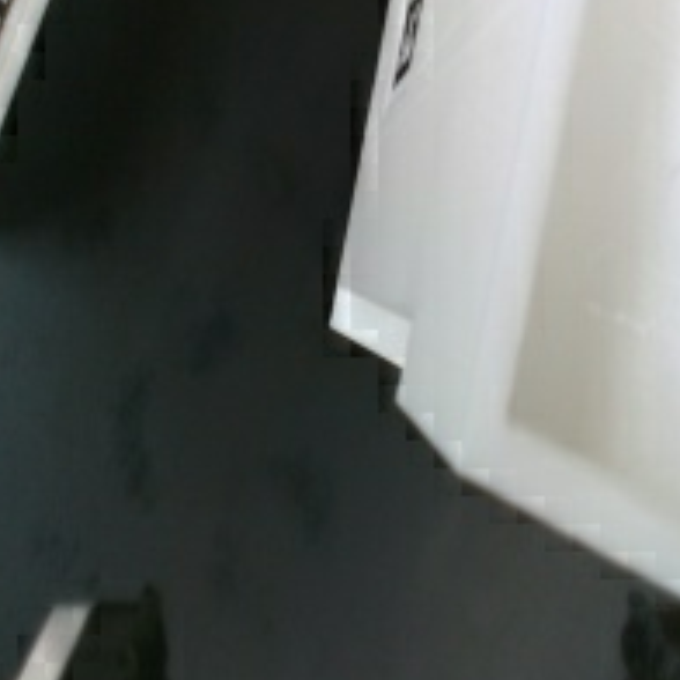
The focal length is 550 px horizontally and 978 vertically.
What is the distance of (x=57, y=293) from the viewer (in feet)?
0.55

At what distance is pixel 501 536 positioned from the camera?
0.624 feet

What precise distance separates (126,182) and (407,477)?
0.340 feet

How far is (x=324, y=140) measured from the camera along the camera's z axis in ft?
0.58

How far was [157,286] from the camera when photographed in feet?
0.56

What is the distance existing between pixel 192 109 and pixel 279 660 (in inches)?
4.06

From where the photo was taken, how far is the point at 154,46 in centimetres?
16.8

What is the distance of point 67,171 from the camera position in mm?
166

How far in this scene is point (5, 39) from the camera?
0.15 m

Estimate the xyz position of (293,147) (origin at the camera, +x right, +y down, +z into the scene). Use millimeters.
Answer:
(-15, -34, 175)

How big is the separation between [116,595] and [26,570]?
0.086 feet

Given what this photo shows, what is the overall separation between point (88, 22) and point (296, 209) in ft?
0.22

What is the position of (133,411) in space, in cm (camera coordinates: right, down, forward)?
(-6.4, 1.2, 17.2)

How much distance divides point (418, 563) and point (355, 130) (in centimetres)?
8.5

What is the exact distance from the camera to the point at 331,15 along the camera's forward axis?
0.574 feet

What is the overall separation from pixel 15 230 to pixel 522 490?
0.16m

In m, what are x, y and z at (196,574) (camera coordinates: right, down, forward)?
(-0.046, 0.042, 0.176)

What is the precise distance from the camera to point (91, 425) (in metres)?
0.17
